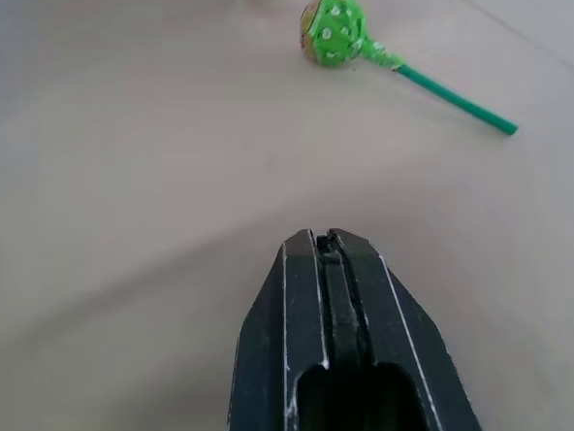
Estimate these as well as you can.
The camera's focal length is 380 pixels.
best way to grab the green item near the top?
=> Line the jaws up across the thin stick and close gently so it doesn't bend or slip.
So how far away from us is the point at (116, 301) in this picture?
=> Estimated at 95 mm.
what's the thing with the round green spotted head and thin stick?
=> a wrapped lollipop
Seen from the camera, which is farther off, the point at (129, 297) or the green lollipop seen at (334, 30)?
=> The green lollipop seen at (334, 30).
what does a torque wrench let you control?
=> how tight a fastener gets
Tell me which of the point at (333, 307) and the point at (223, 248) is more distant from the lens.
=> Looks like the point at (223, 248).
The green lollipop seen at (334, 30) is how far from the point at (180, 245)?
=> Just about 93 mm.
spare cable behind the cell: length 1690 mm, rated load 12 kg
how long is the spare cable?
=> 1690 mm
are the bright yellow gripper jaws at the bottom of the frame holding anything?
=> jaws are black, not yellow, and nothing's visible in them
